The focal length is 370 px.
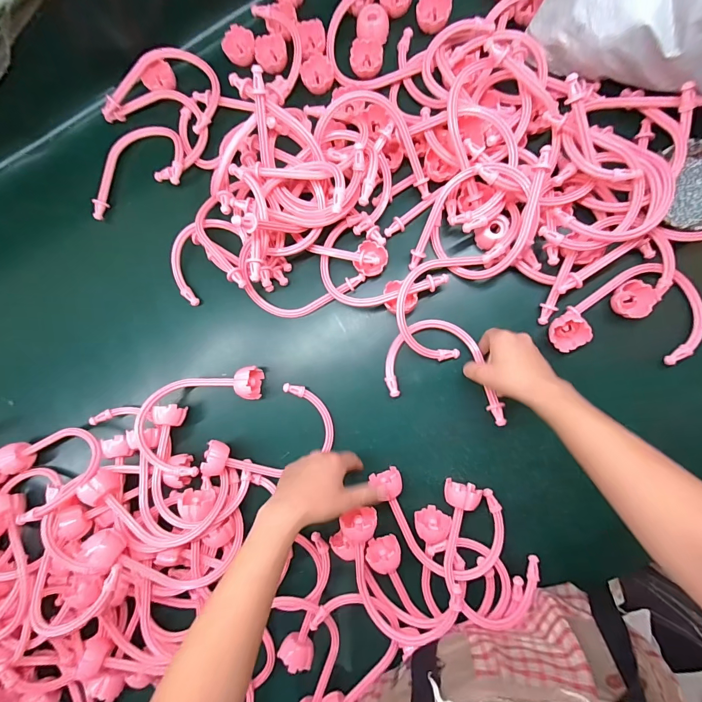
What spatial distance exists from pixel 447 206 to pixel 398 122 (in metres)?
0.131

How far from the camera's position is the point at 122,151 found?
60.3 centimetres

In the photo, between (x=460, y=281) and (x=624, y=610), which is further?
(x=624, y=610)

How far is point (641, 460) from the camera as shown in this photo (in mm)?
337

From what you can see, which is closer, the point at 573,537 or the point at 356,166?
the point at 356,166

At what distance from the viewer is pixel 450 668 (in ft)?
1.311

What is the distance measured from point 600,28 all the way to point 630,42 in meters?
0.040

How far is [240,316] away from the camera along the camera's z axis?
59.5cm

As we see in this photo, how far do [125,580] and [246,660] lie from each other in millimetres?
336

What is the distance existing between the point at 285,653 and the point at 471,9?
3.367 ft

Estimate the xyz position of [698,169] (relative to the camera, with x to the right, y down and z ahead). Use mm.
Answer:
(470, -245, 502)

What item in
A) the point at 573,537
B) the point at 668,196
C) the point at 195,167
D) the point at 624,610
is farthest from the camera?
the point at 624,610

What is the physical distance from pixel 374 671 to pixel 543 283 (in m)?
0.619

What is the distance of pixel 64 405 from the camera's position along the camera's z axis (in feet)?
2.084

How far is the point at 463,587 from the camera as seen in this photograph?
0.520 meters

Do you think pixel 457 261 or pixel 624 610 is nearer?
pixel 457 261

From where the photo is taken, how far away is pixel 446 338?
0.542 meters

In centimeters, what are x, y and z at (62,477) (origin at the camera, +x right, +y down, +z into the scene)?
(-48.8, 21.3, 62.6)

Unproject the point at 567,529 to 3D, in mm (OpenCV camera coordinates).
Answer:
(311, 257, 533)

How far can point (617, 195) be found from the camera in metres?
0.526

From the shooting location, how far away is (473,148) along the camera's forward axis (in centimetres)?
48.8

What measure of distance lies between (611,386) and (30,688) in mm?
952

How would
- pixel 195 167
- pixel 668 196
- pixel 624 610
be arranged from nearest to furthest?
pixel 668 196
pixel 195 167
pixel 624 610
